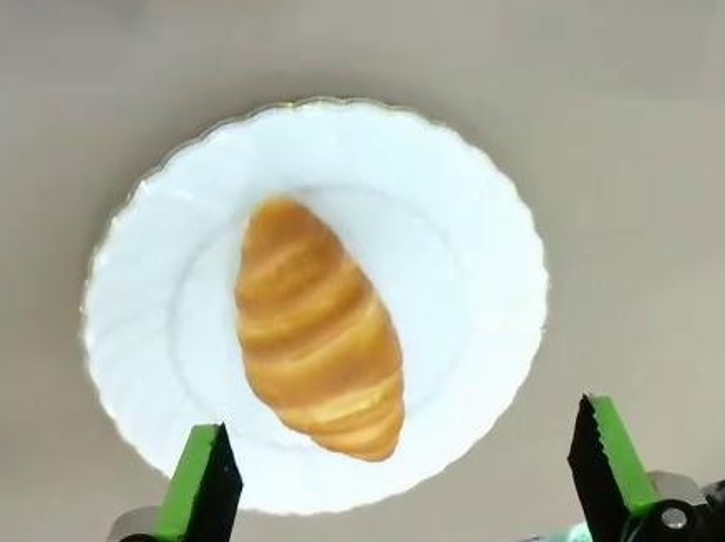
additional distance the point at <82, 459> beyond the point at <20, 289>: 4.4 centimeters.
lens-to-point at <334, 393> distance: 25.1 centimeters.
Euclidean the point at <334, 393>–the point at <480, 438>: 11.8 centimeters.
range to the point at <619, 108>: 28.2 centimeters.
